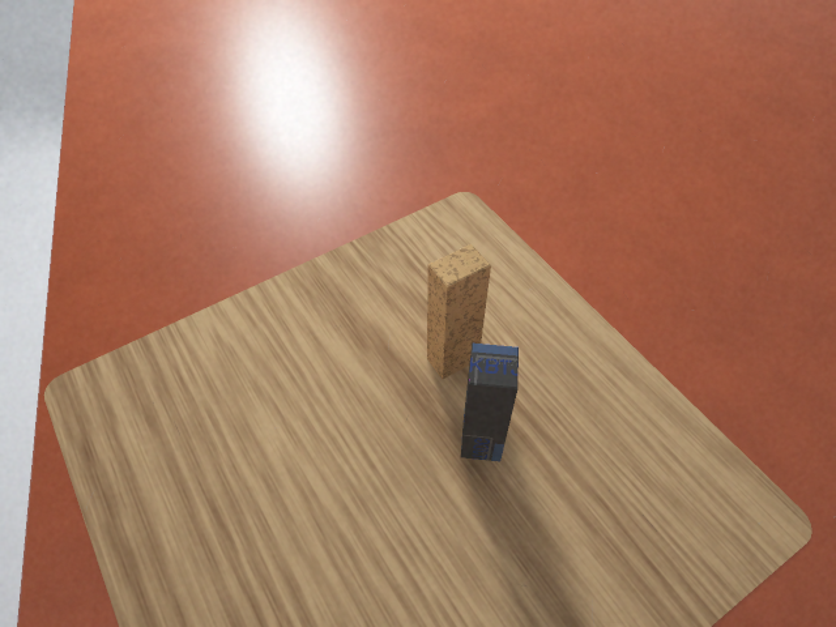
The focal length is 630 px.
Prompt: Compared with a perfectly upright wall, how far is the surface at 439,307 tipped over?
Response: 0°

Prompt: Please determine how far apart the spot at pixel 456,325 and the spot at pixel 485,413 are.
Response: 64 mm

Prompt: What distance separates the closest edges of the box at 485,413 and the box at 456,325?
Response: 33 mm

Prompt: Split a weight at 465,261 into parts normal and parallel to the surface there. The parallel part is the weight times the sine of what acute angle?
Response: 0°

